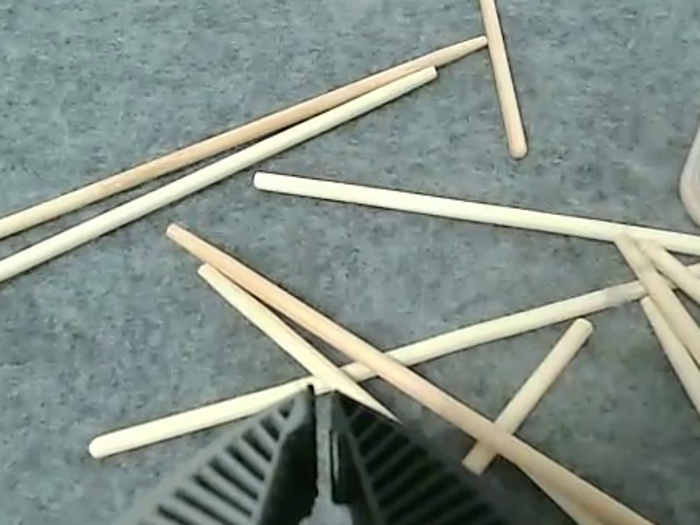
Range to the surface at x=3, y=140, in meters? The surface at x=3, y=140 sits about 0.239 m away.
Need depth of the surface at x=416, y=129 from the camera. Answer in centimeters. It's about 22.5 cm away.
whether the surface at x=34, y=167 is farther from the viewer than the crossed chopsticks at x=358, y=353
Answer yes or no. yes
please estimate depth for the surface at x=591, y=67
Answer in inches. 9.1 in or so.
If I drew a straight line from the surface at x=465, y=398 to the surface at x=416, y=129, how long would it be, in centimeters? It comes to 8.9 cm.
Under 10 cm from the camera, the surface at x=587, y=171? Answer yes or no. no
